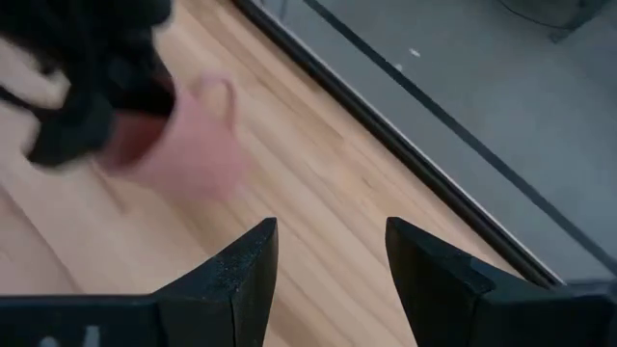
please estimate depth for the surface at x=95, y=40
19.1cm
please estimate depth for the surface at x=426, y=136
159.3cm
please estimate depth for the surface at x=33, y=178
34.8cm
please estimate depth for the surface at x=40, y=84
39.4cm
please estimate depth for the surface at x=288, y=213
38.9cm
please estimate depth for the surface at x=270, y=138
42.6cm
